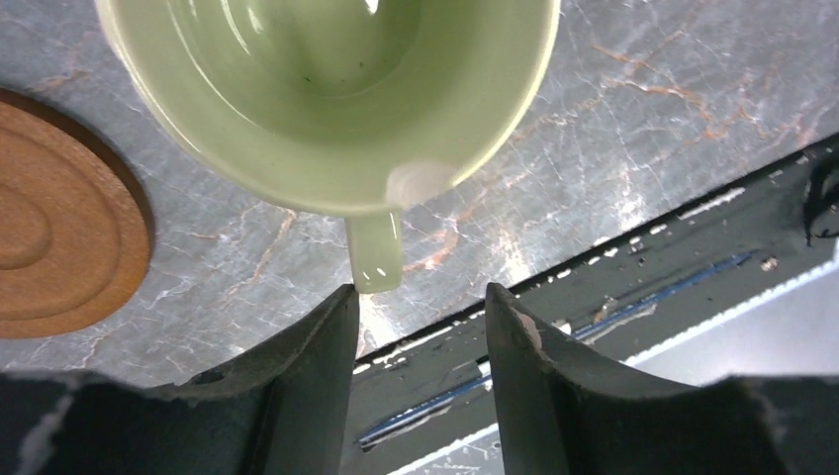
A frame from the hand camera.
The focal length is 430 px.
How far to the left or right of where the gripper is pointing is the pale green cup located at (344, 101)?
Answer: 30 millimetres to the left
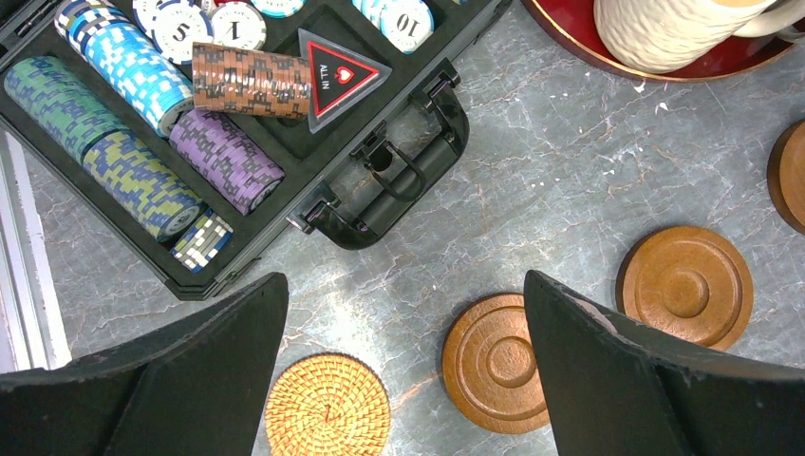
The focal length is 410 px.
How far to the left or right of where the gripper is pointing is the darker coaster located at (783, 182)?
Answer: 311 millimetres to the right
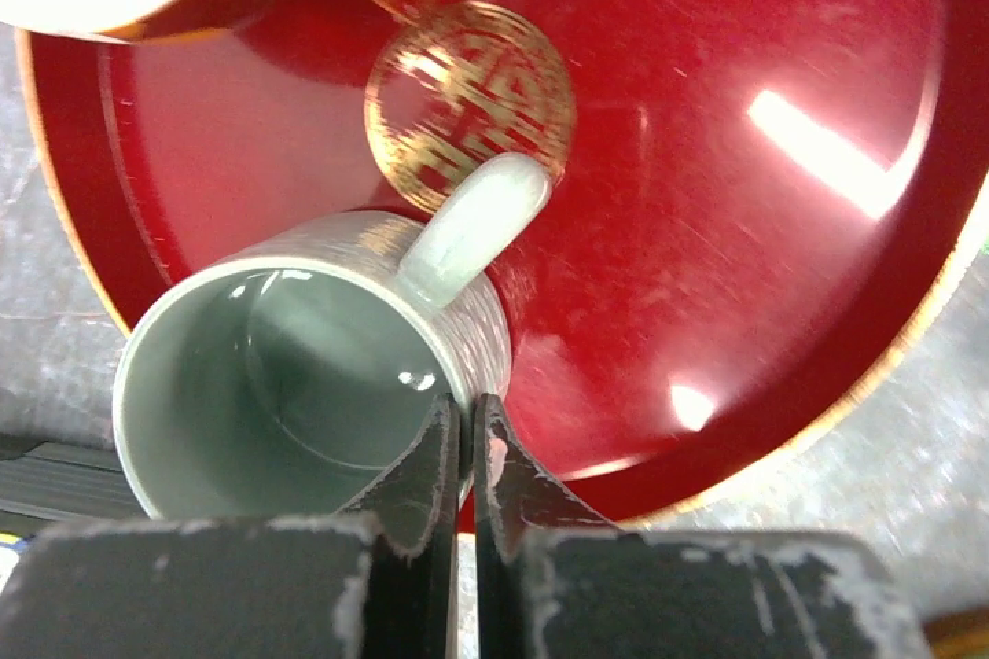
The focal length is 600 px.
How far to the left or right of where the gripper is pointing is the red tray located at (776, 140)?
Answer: 96 millimetres to the right
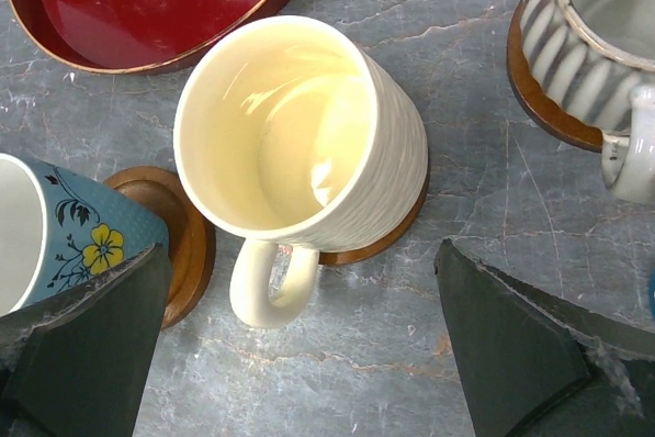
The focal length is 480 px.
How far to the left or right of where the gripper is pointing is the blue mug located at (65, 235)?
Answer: 105 millimetres to the left
